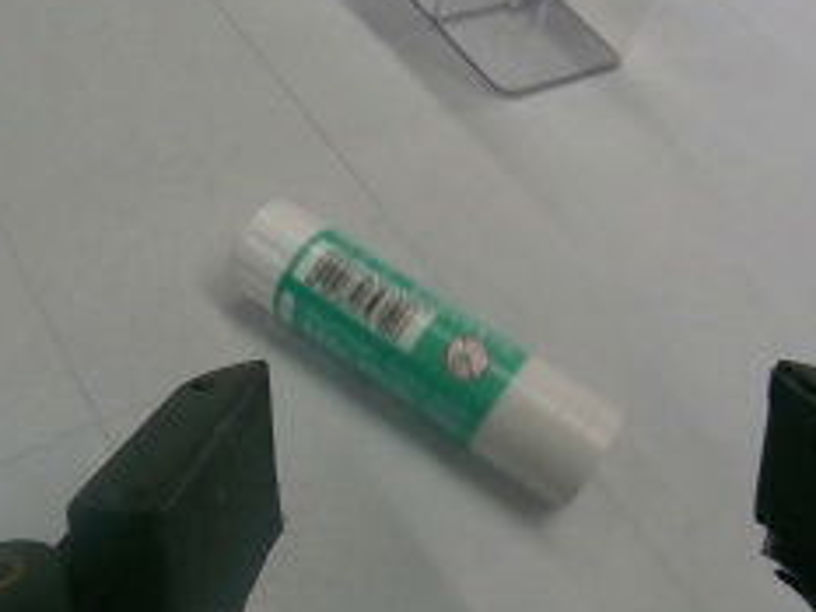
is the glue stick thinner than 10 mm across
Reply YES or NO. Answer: NO.
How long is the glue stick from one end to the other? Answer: Somewhere around 95 mm.
